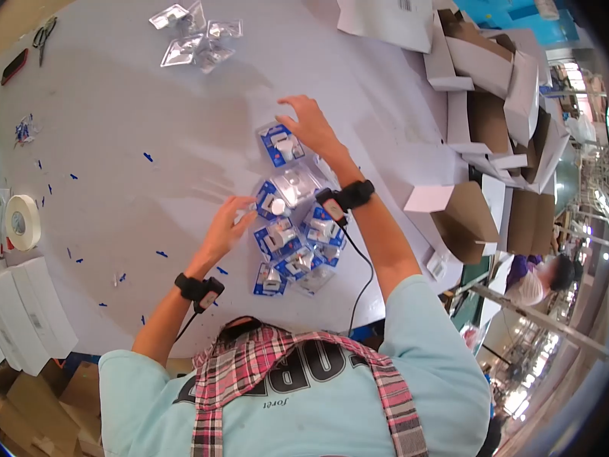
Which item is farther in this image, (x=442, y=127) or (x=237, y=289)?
(x=442, y=127)

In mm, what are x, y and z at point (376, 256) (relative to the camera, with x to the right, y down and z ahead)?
(117, 46, 367)

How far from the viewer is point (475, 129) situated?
0.533 m

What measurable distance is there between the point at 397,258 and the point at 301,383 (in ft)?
0.754

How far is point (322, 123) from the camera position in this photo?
37.3 centimetres

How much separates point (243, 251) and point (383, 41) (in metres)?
0.688

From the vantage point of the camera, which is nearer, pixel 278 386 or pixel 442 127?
pixel 278 386

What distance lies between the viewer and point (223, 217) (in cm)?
38.8

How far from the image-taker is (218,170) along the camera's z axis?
464mm

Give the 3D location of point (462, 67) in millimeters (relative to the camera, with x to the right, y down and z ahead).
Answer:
(485, -454, 444)

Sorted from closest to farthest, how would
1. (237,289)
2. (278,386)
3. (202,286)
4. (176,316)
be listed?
1. (278,386)
2. (176,316)
3. (202,286)
4. (237,289)

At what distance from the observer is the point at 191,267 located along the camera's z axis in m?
0.347

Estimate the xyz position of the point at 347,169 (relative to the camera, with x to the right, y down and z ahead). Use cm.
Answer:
(6.9, -9.2, 36.0)

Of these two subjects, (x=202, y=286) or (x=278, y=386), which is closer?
(x=278, y=386)

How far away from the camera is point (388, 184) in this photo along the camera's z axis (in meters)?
0.600

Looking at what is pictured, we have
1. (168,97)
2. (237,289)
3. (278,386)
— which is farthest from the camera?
(237,289)

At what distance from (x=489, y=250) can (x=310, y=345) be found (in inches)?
33.73

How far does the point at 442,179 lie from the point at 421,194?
0.382 ft

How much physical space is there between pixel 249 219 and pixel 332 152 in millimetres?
189

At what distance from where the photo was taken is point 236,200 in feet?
1.340

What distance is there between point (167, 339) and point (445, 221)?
2.404ft

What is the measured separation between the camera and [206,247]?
1.188 ft

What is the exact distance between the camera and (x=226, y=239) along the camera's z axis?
37.6 centimetres
